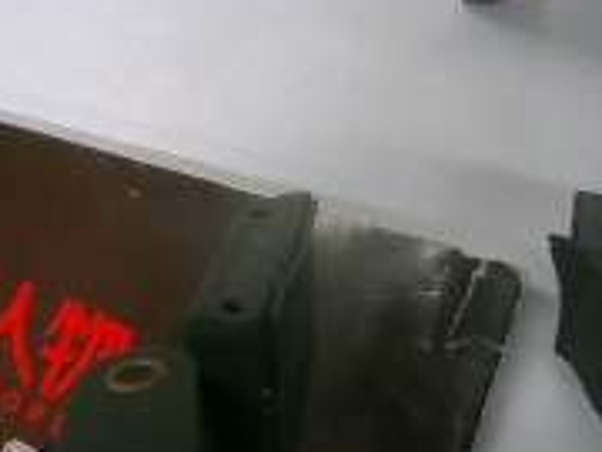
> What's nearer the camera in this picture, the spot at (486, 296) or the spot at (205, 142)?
the spot at (486, 296)
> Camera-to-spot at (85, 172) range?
158 mm
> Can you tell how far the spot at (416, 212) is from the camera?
129 mm
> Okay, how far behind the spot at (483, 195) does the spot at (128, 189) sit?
28 mm
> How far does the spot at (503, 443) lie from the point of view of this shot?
113 mm
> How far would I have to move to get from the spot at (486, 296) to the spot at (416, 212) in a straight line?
20 mm
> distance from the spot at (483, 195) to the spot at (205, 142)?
59 mm
